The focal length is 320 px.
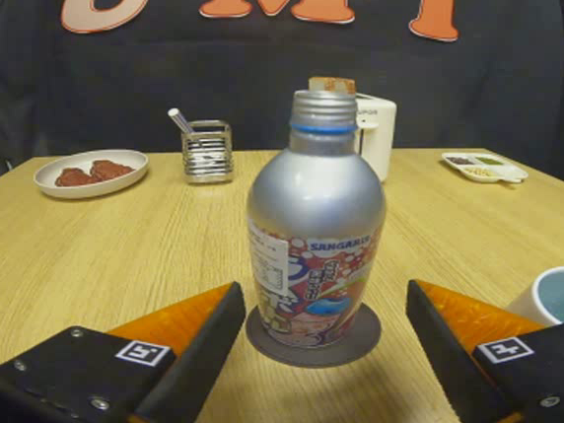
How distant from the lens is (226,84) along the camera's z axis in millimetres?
779

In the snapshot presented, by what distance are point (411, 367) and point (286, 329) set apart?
0.096 meters

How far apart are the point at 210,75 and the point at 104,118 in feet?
1.144

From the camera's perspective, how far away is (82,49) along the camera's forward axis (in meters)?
0.674

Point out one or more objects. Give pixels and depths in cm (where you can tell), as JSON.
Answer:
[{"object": "white plate", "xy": [91, 173]}, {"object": "wooden table", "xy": [71, 252], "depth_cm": 33.4}, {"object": "small divided dish", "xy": [485, 167]}, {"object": "white appliance", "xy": [376, 132], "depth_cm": 47.4}, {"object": "metal utensil holder", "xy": [207, 152], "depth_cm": 53.2}, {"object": "dark round coaster", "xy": [314, 346], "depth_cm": 22.0}]

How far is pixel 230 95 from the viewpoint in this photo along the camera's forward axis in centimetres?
79.7

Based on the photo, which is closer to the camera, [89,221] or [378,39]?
[89,221]

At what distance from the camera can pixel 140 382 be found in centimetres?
7.4

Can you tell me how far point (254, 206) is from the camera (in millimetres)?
167

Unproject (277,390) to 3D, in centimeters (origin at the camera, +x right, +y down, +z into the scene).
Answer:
(-0.7, 13.9, 18.5)

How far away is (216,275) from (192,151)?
0.296 meters

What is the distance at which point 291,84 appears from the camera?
78.6 cm

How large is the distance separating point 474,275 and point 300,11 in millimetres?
785

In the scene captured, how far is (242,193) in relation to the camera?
0.508 metres

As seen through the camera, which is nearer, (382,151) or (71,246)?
(71,246)

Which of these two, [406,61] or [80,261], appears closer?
[80,261]

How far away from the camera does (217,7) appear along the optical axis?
65.7 centimetres

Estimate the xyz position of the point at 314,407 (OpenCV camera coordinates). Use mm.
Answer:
(16, 145, 170)
